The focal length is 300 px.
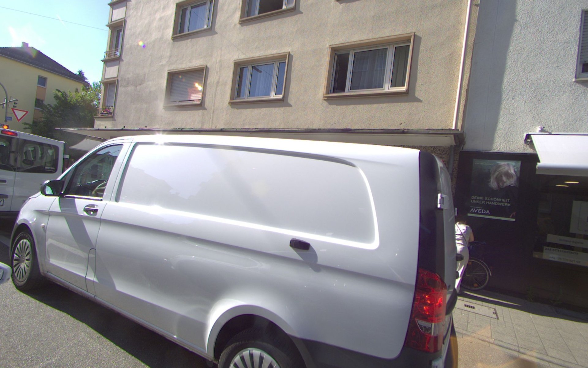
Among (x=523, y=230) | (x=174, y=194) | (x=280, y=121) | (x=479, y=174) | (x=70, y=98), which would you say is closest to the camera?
(x=174, y=194)

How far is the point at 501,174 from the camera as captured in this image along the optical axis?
20.8ft

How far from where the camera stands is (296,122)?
357 inches

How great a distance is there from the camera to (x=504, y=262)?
6215mm

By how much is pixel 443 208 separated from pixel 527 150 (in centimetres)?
633

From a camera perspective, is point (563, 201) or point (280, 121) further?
point (563, 201)

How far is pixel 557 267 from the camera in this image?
5.76m

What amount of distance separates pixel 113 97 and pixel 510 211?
55.1 ft

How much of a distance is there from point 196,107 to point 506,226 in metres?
10.3

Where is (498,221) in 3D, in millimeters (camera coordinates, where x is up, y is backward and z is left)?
(-586, -6286, -4219)

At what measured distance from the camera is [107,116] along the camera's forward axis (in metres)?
14.6

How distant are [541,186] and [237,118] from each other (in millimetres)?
8407

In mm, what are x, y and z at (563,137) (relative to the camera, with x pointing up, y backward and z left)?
(991, -5683, -5037)

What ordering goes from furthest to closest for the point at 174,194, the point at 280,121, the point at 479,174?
the point at 280,121 → the point at 479,174 → the point at 174,194

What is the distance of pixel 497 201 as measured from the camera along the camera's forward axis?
6.32 m

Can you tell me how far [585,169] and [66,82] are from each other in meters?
51.7

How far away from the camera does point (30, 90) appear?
3717 centimetres

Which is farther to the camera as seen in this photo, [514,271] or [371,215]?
[514,271]

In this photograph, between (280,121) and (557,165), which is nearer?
(557,165)

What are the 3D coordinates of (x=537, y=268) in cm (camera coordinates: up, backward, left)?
(-144, -593, -475)

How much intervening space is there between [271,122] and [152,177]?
23.7 feet

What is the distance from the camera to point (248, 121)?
10025 millimetres

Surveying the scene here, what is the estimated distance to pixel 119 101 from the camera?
1420 centimetres
